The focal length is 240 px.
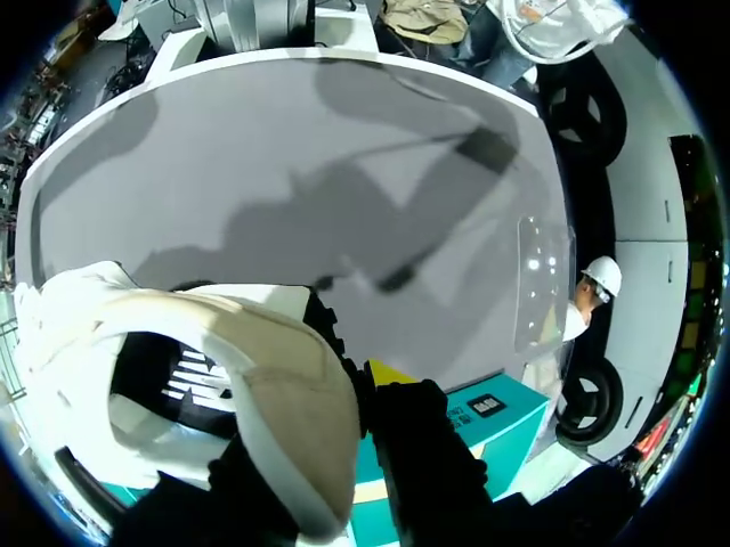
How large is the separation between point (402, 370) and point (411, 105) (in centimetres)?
44.2

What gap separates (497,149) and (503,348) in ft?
1.31

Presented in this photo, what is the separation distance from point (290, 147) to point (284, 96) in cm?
10.0

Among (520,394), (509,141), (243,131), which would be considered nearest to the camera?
(243,131)

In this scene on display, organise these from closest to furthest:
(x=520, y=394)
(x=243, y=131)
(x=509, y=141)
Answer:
1. (x=243, y=131)
2. (x=520, y=394)
3. (x=509, y=141)

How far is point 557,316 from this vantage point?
1.469 feet

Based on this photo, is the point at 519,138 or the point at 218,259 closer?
the point at 218,259

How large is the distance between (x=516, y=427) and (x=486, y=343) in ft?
0.72

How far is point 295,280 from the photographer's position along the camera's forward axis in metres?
0.31

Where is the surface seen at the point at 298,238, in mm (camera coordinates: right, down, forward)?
(-77, -45, 307)

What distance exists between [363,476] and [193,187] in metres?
0.44

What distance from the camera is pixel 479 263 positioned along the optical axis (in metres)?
0.37

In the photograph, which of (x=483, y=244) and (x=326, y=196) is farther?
(x=483, y=244)

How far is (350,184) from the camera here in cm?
31.9

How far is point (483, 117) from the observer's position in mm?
370

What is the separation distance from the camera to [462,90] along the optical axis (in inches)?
14.13

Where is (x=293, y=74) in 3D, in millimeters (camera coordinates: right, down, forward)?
(-105, -327, 288)

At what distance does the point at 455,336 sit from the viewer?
37.1cm

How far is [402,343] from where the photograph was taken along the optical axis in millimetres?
349

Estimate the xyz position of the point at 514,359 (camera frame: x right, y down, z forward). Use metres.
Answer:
(0.339, 0.187, 0.415)

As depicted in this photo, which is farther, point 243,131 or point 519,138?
point 519,138

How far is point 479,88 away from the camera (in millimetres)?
371

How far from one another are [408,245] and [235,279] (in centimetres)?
24.6
